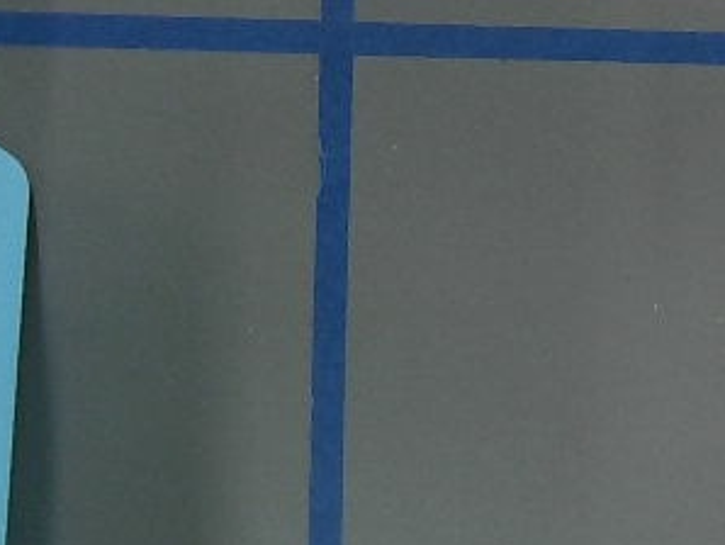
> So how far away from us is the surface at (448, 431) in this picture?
0.339 m
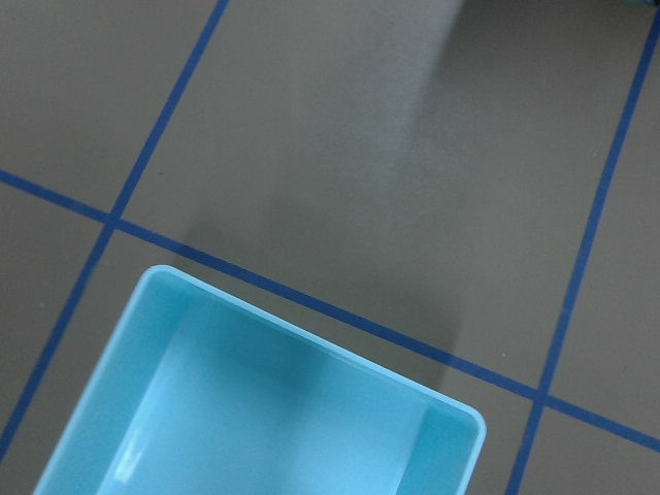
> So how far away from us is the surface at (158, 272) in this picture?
0.346 m
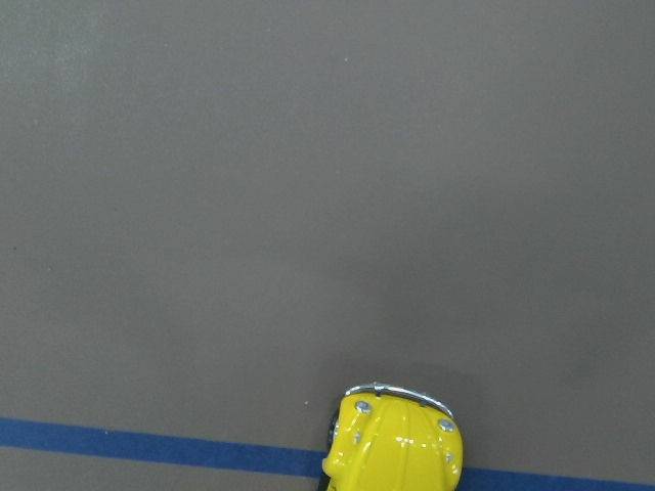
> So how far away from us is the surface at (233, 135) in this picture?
0.195 m
